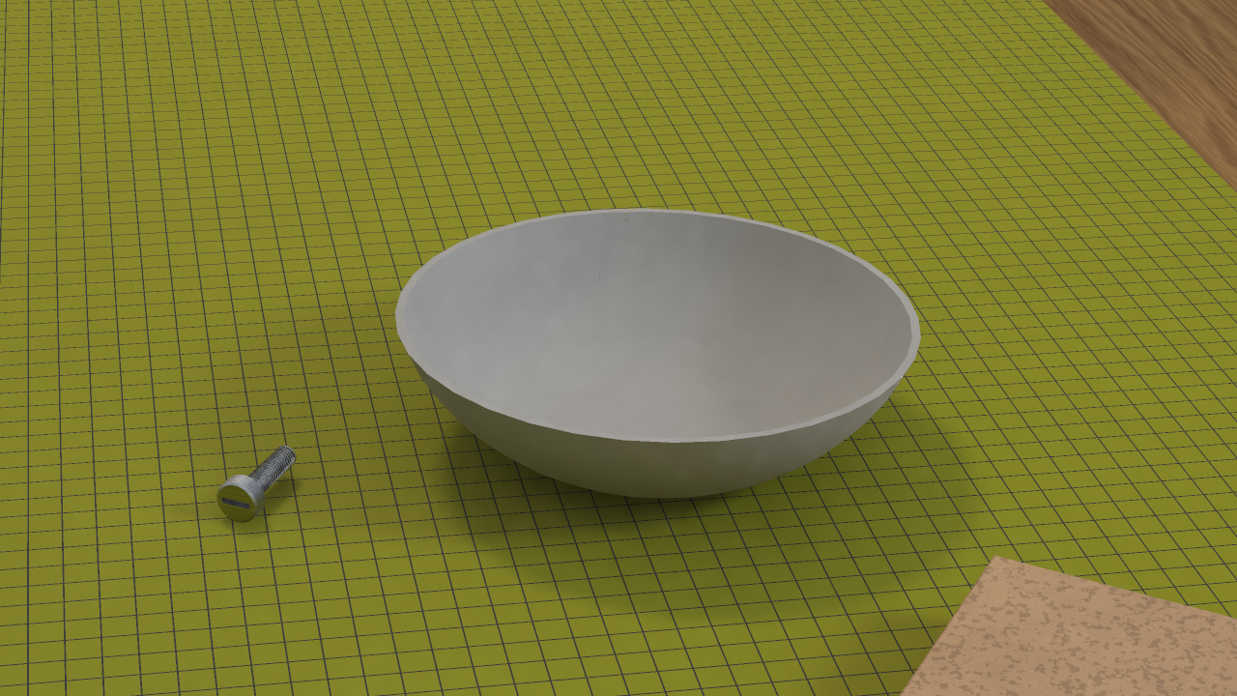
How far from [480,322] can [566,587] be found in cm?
14.6

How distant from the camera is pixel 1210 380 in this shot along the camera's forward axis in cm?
98.3

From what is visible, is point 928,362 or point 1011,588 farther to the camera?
point 928,362

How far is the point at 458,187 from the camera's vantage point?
1123mm

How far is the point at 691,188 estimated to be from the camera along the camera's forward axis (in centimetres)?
113.0

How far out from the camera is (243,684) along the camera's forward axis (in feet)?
2.576

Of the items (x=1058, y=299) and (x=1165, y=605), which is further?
(x=1058, y=299)

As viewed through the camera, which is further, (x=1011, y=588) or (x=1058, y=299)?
(x=1058, y=299)

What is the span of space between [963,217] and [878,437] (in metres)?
0.203

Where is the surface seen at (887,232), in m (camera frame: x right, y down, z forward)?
(0.113, -0.048, 1.095)

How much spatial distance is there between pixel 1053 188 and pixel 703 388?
0.851 feet

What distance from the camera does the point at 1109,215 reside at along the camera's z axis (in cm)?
111.8

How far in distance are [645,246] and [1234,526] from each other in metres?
0.244

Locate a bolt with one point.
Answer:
(251, 488)

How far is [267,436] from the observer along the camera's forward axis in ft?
3.025

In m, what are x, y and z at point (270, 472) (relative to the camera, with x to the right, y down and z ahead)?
(-0.117, 0.042, 0.879)

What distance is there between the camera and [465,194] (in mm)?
1116

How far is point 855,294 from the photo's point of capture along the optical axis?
3.118 ft
